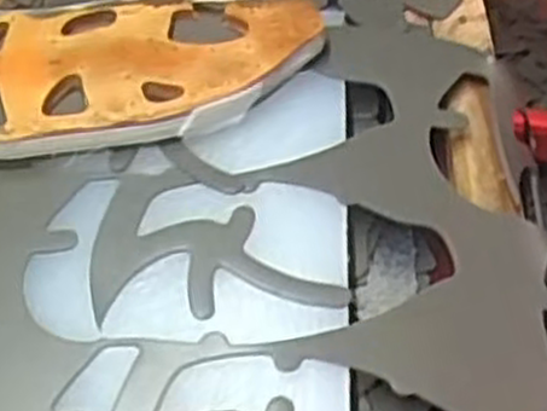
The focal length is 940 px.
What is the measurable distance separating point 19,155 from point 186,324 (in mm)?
131

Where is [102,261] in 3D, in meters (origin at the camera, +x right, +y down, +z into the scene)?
(-0.086, 0.028, 0.465)

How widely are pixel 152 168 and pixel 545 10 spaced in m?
0.750

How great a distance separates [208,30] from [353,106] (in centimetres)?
9.5

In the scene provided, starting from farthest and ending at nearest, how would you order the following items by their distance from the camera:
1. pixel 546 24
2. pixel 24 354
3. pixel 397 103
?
1. pixel 546 24
2. pixel 397 103
3. pixel 24 354

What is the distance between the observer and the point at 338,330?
44.1cm

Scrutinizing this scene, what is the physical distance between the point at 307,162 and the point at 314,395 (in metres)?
0.135

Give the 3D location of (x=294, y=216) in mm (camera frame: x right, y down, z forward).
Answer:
(10, 6, 486)

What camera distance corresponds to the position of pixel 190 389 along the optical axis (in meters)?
0.423

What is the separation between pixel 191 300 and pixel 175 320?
0.014 meters

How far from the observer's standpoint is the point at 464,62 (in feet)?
1.889

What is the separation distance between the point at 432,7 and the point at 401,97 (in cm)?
13.3

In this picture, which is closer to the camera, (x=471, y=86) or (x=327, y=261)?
(x=327, y=261)

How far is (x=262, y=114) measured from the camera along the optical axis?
525mm

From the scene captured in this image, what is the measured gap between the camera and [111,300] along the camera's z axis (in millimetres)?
453

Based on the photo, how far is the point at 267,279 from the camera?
1.510 ft

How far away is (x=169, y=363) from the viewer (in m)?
0.427

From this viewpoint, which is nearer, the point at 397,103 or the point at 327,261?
the point at 327,261

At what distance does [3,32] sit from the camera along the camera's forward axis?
52.6 centimetres

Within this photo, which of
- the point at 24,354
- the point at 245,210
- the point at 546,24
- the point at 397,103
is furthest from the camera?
the point at 546,24

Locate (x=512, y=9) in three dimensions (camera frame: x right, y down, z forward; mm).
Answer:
(274, -227, 1126)

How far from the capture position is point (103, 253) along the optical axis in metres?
0.467

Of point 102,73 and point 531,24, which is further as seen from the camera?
point 531,24
